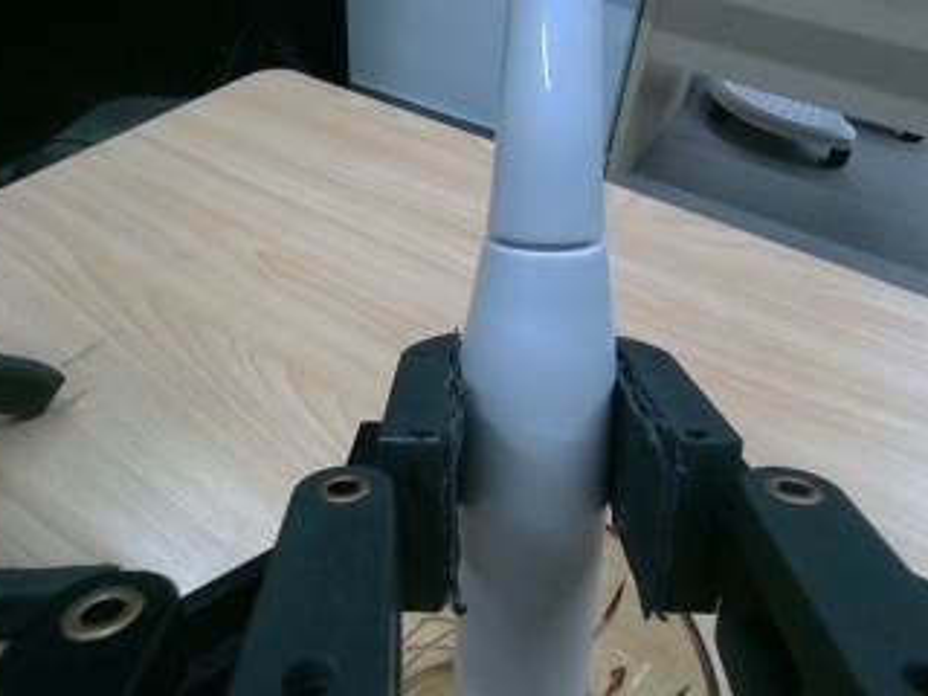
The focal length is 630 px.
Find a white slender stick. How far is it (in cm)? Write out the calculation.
Position in the image: (540, 326)
Edges: (465, 347), (613, 348)
Size in pixels = sqrt((613 - 465)^2 + (348 - 347)^2) = 148 px
Real size: about 2.1 cm
Depth = focal length * real size / size in pixels = 630 * 2.1 / 148 = 8.9 cm
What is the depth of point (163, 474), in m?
0.245
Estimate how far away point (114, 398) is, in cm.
26.8
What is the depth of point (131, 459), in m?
0.248
